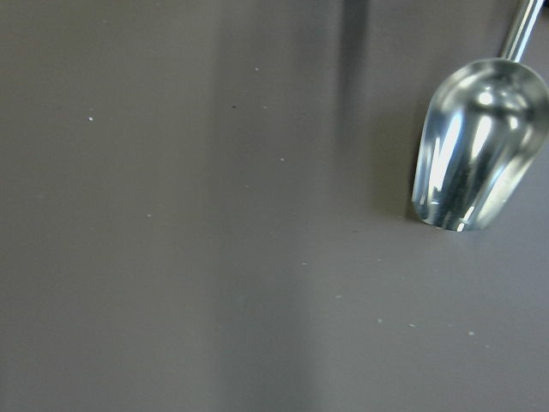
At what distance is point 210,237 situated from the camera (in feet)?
1.27

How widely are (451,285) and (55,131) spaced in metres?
0.42

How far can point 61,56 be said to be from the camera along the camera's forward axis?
1.358ft

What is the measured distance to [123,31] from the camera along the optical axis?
0.41 meters

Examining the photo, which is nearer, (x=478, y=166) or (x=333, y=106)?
(x=478, y=166)

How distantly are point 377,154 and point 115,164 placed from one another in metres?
0.26

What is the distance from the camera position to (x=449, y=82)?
34.0 centimetres

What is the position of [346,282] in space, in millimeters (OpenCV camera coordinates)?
(66, 73, 372)

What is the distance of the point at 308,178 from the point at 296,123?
0.183ft

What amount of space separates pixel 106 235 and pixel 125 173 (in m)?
0.07

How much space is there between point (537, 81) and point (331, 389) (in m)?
0.32

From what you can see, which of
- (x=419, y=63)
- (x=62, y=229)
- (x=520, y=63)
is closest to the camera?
(x=520, y=63)

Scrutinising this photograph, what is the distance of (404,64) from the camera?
0.38 meters

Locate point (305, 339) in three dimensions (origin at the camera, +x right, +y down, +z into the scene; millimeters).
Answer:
(28, 127, 374)

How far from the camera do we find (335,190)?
0.38 meters

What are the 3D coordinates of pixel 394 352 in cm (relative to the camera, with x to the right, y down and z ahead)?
(10.9, 13.6, 36.5)

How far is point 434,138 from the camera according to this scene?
343 millimetres

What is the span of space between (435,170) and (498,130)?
0.206 feet

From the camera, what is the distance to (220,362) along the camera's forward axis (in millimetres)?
381

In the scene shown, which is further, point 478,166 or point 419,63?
point 419,63

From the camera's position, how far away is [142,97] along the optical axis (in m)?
0.40

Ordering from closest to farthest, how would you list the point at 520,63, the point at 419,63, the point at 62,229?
1. the point at 520,63
2. the point at 419,63
3. the point at 62,229

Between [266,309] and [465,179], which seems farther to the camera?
[266,309]
